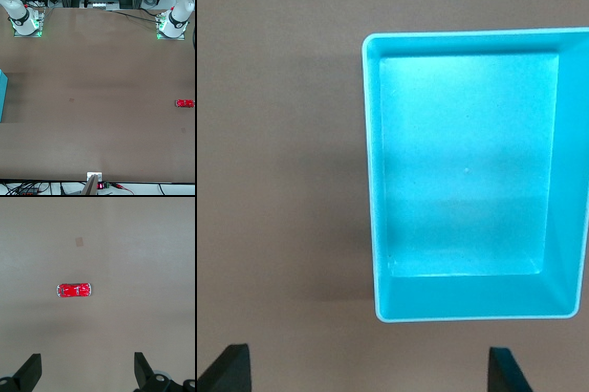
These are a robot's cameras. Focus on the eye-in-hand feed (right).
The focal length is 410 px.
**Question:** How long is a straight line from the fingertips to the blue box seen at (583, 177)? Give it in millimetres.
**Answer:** 365 millimetres

